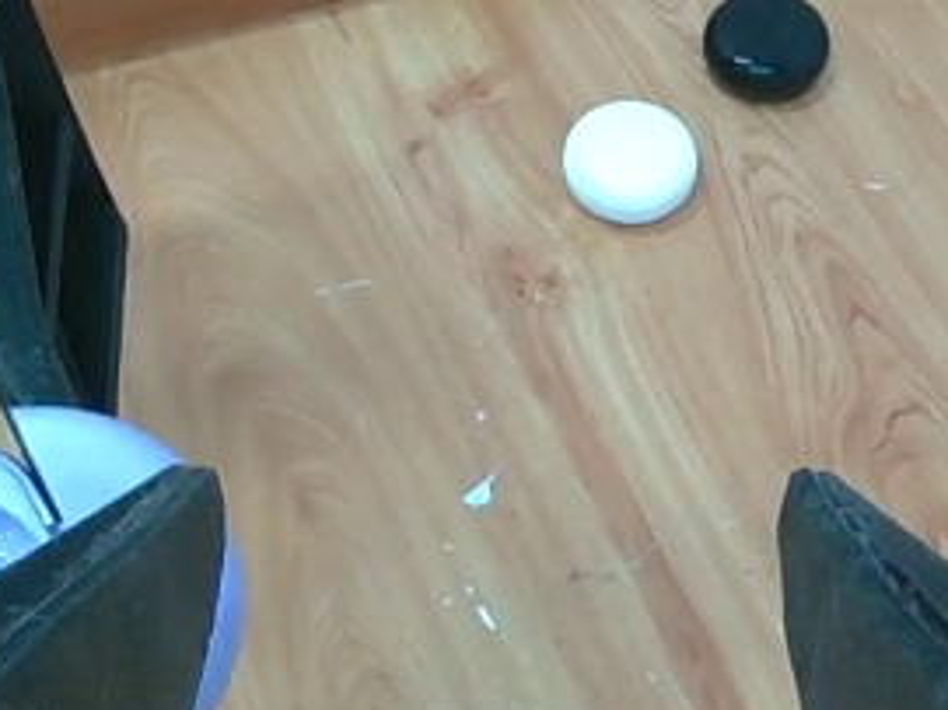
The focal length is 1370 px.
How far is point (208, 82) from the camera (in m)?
0.532
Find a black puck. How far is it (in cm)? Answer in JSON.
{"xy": [767, 43], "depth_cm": 52.2}
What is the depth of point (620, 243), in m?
0.497
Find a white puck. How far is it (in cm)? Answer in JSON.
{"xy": [631, 162], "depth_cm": 49.2}
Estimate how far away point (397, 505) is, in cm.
44.5
